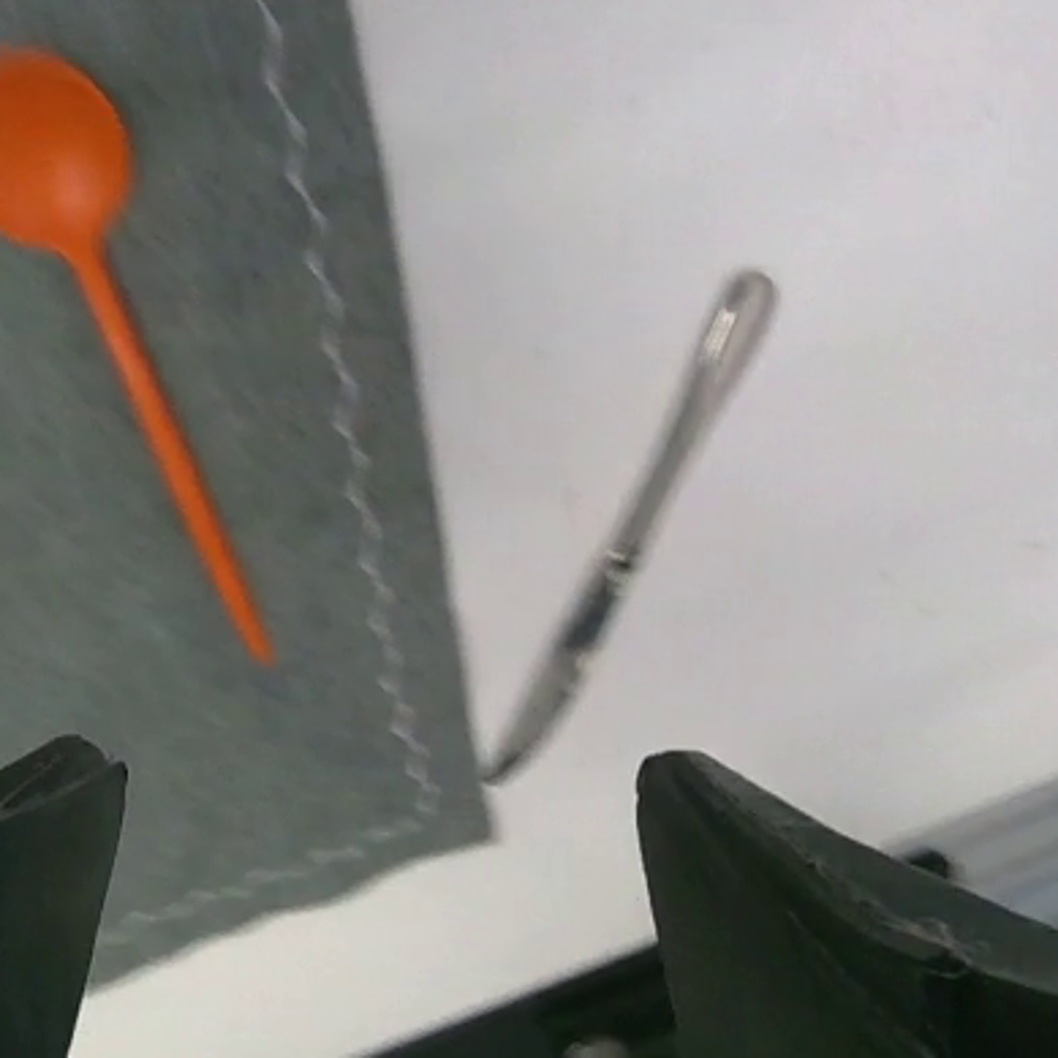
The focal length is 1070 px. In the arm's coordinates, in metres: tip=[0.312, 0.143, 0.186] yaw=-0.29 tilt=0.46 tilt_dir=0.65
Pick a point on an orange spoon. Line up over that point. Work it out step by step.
Orange spoon: at (33, 142)
Spot straight below the gripper: (209, 410)
Offset right in the image ≈ -0.037 m
Offset up in the image ≈ 0.068 m
Image right, in the arm's axes = (cos(yaw), sin(yaw)) = (cos(-0.29), sin(-0.29)) = (0.958, -0.286)
Image up, in the arm's axes = (-sin(yaw), cos(yaw)) = (0.286, 0.958)
Move = offset right × image right + offset up × image up = -0.037 × (0.958, -0.286) + 0.068 × (0.286, 0.958) = (-0.016, 0.076) m
Goal = tip + move = (0.312, 0.143) + (-0.016, 0.076) = (0.296, 0.219) m
Distance to move = √((-0.016)² + 0.076²) = 0.078 m
Lined up to begin with (within 0.02 m)? 0.078 ≥ 0.02, so no
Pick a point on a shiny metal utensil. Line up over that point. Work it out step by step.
Shiny metal utensil: at (741, 314)
Spot straight below the gripper: (209, 410)
Offset right in the image ≈ 0.162 m
Offset up in the image ≈ 0.018 m
Image right, in the arm's axes = (cos(yaw), sin(yaw)) = (cos(-0.29), sin(-0.29)) = (0.958, -0.286)
Image up, in the arm's axes = (-sin(yaw), cos(yaw)) = (0.286, 0.958)
Move = offset right × image right + offset up × image up = 0.162 × (0.958, -0.286) + 0.018 × (0.286, 0.958) = (0.160, -0.029) m
Goal = tip + move = (0.312, 0.143) + (0.160, -0.029) = (0.472, 0.114) m
Distance to move = √(0.160² + (-0.029)²) = 0.163 m
Lined up to begin with (within 0.02 m)? 0.163 ≥ 0.02, so no
